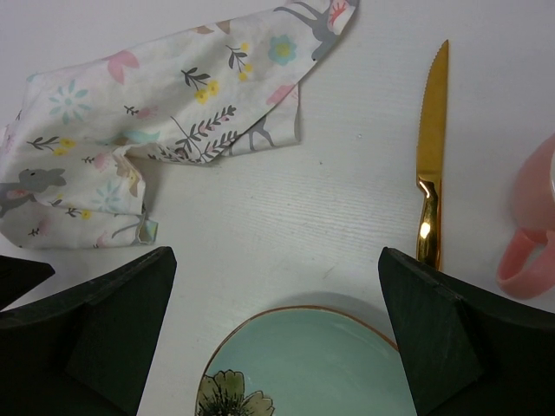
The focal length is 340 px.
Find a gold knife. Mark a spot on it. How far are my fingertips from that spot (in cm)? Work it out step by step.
Where the fingertips would meet: at (274, 254), depth: about 14.9 cm
Gold knife: at (430, 156), depth: about 26.4 cm
Forward = object depth - fingertip depth = 26.4 - 14.9 = 11.5 cm
Right of the fingertips: about 12.1 cm
Down from the fingertips: about -6.0 cm
Total distance = sqrt(forward^2 + right^2 + down^2) = sqrt(11.5^2 + 12.1^2 + (-6.0)^2) = 17.7 cm
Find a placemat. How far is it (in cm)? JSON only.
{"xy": [146, 148], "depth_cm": 35.5}
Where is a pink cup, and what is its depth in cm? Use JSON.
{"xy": [528, 226], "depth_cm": 20.0}
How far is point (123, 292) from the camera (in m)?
0.102
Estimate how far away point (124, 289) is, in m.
0.102
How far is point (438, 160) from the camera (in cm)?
26.2
